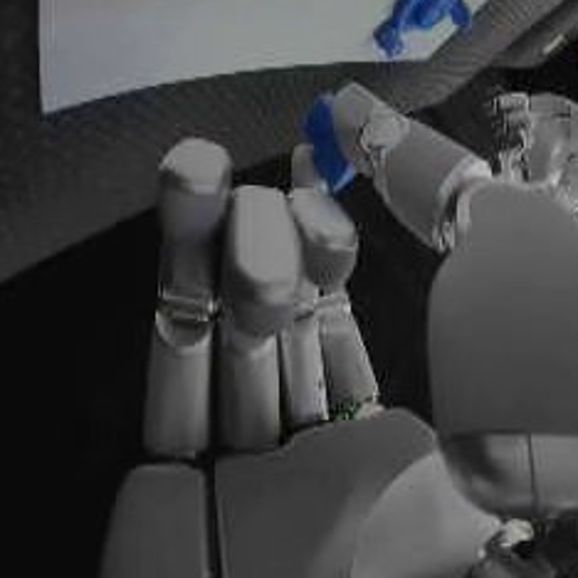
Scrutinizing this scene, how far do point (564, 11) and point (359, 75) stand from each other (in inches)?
57.04

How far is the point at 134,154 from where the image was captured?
20.5 cm

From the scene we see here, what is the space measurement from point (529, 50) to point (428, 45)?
135.9 cm

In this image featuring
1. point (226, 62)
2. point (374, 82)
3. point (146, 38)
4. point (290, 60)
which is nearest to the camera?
point (146, 38)

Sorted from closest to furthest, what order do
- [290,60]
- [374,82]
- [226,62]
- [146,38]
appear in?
[146,38]
[226,62]
[290,60]
[374,82]

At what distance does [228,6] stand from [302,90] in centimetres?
14.1

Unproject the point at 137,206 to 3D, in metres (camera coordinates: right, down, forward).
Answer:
(-0.128, -0.050, 0.265)

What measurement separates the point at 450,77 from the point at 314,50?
1.540 ft

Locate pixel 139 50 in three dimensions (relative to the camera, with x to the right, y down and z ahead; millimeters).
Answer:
(-72, -80, 129)

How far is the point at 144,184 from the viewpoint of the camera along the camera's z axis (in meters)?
0.244

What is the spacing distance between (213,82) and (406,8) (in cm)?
14.2

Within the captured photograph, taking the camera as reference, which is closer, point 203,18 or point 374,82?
point 203,18

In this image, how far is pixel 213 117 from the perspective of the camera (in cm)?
22.5

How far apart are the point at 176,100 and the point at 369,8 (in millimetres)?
139

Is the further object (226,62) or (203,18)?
(226,62)

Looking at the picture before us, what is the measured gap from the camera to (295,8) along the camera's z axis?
0.522 ft

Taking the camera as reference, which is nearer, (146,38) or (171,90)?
(146,38)

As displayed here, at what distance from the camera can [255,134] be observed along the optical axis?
11.49 inches

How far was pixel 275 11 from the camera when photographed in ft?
0.502

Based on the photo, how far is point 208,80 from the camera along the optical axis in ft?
0.606

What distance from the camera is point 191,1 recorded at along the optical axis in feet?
0.394

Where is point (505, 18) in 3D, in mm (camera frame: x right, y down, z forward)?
(313, -328, 356)

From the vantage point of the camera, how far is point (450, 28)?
29.7cm
